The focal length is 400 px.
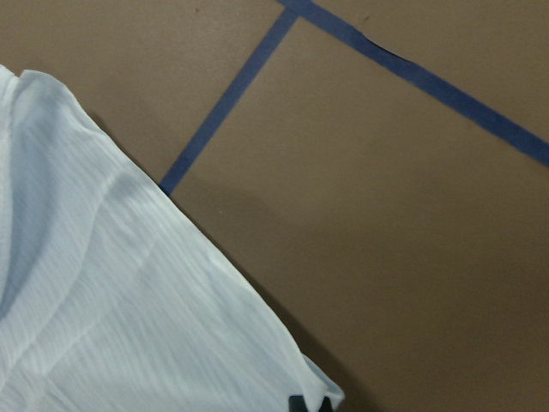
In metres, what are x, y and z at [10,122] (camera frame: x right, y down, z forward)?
(-0.166, -0.052, 0.248)

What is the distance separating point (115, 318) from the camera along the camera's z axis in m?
0.226

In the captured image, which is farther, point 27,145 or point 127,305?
point 27,145

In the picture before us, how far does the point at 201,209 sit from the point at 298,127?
0.233 ft

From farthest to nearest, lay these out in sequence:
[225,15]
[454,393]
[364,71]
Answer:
[225,15] > [364,71] > [454,393]

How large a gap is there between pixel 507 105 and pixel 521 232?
0.061m

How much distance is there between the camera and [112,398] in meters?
0.221

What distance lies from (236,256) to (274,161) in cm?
5.5

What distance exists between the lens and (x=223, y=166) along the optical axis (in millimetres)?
223

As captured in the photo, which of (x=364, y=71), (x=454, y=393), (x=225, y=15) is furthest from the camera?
(x=225, y=15)

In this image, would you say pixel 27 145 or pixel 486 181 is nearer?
pixel 486 181

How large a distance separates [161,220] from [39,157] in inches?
3.70

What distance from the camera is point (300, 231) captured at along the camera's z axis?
20.8 cm

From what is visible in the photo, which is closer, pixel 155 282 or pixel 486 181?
pixel 486 181

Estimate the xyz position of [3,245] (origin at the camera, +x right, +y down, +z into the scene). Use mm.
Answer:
(-170, 26, 246)

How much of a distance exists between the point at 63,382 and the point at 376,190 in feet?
0.684

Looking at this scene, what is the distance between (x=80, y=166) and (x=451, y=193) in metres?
0.209

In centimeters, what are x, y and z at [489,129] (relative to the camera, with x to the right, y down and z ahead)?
(10.2, -3.6, 19.0)

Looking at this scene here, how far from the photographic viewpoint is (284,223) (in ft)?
0.693

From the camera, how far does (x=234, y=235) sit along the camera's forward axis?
217 millimetres

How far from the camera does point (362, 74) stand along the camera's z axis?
208mm

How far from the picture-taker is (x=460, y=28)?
0.648 feet

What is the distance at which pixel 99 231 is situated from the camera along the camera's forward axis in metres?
0.232
